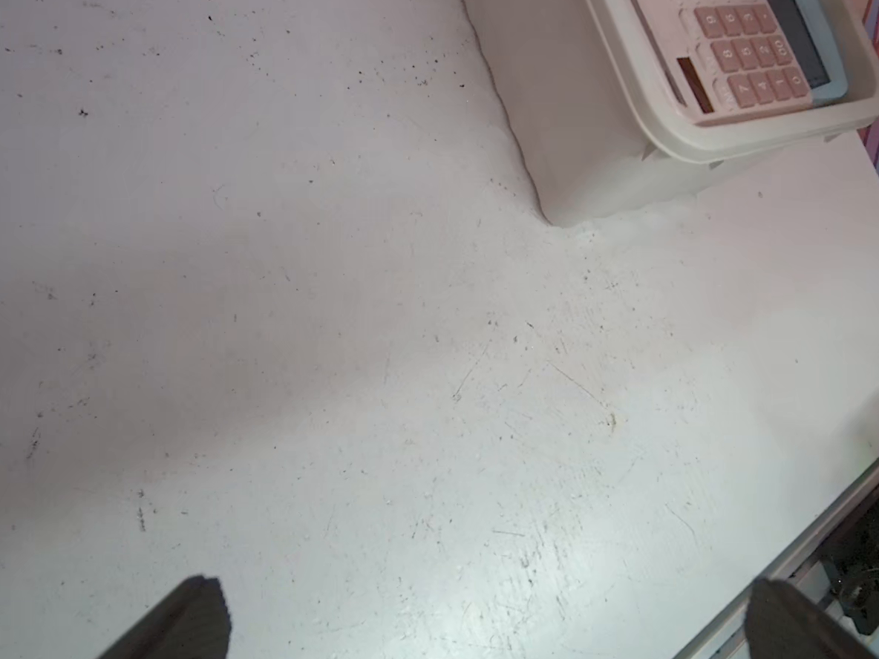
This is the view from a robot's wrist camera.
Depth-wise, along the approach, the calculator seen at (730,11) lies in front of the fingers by 28.0 centimetres.
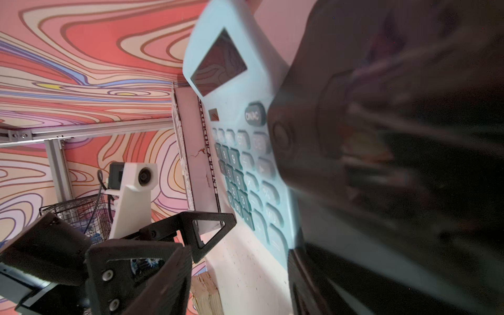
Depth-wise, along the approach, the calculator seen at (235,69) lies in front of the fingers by 4.1 centimetres.
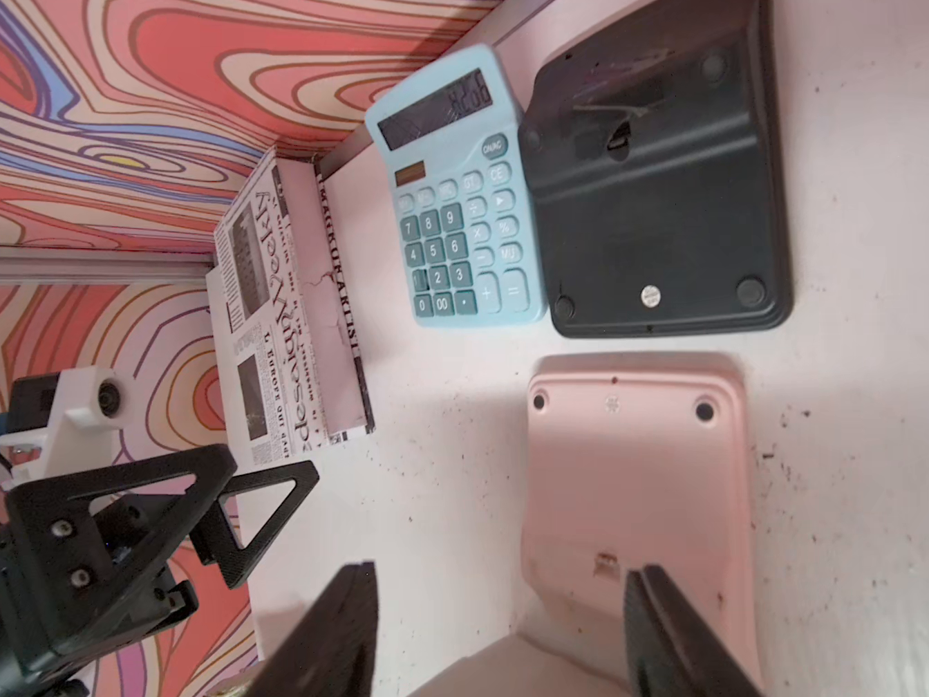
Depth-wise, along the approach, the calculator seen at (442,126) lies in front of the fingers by 24.7 centimetres.
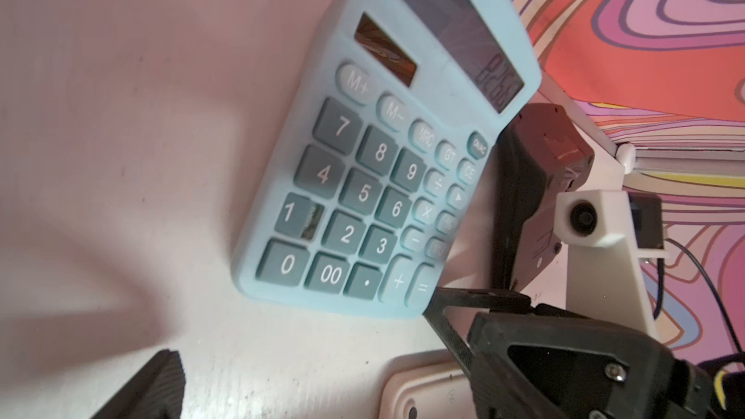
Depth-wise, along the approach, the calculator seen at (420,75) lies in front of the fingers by 7.7 centimetres.
